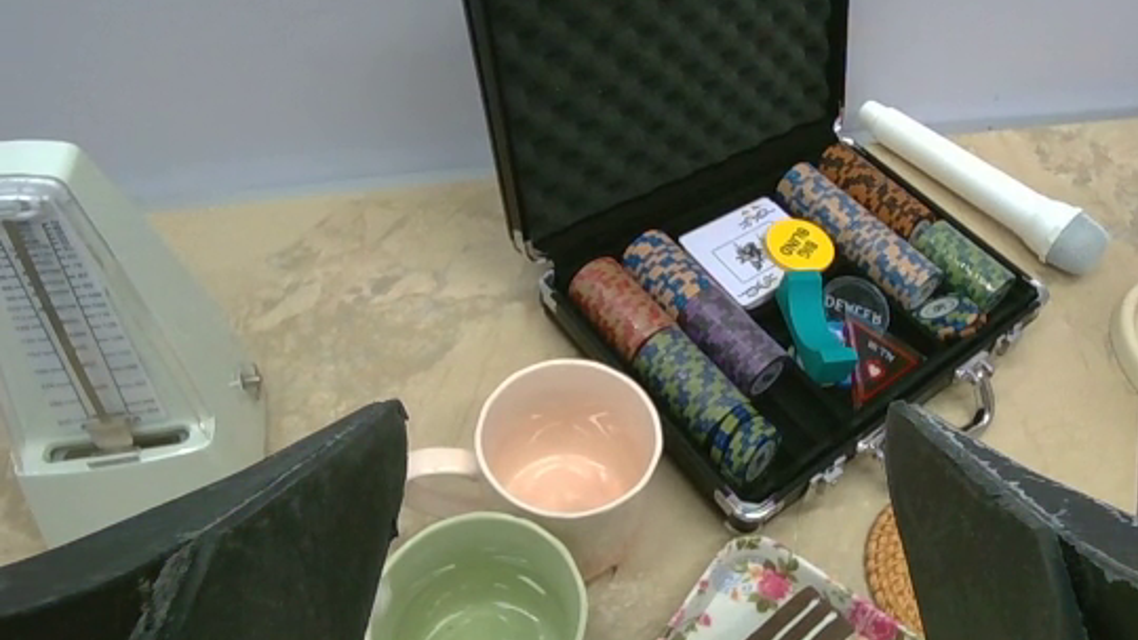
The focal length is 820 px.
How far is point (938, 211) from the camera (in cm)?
62.0
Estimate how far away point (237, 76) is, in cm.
55.1
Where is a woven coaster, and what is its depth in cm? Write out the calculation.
Location: (888, 569)
Edge pixels: (874, 523), (900, 622)
Size in the image = √((900 - 874)² + (622 - 523)²) = 102 px
True size ≈ 5.6 cm
Depth = focal length × true size / size in the image = 820 × 5.6 / 102 = 45.0 cm
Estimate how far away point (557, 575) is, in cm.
36.1
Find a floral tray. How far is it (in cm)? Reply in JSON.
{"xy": [755, 573], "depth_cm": 44.7}
